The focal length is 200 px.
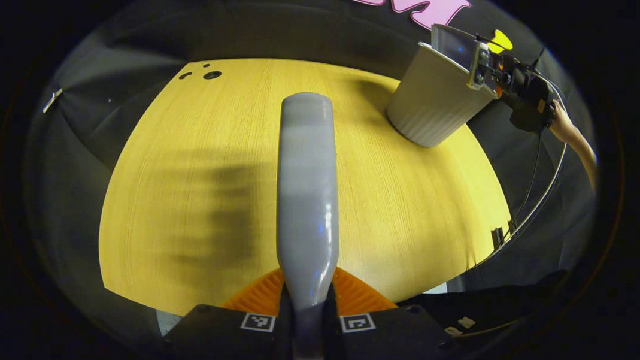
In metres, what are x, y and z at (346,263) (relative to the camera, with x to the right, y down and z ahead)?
(0.041, 0.141, 0.259)

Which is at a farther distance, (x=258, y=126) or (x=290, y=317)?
(x=258, y=126)

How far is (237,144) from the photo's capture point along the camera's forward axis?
0.321 m

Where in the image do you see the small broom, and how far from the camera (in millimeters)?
[308, 188], 99 millimeters

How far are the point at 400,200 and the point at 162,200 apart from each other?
423 millimetres

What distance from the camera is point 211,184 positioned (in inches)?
10.77

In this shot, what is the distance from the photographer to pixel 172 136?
300 mm

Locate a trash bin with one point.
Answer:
(457,48)

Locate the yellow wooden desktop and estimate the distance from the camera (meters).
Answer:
[196,141], 0.307 meters

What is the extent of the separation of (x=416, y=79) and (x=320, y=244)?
1.357 feet

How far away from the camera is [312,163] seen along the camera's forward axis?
0.338ft

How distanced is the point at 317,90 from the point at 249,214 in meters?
0.393

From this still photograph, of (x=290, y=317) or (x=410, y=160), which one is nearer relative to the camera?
(x=290, y=317)

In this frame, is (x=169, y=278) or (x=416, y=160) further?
(x=416, y=160)

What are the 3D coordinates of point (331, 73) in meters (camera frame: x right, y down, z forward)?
(0.043, -0.389, 0.529)

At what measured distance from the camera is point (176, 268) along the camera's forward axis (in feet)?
0.635

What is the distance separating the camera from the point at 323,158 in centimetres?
10.4

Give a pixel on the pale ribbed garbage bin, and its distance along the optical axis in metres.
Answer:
(433,105), 0.319 metres

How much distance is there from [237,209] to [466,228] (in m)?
0.480

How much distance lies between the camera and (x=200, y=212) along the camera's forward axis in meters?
0.247

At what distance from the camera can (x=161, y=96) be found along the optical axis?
0.348m
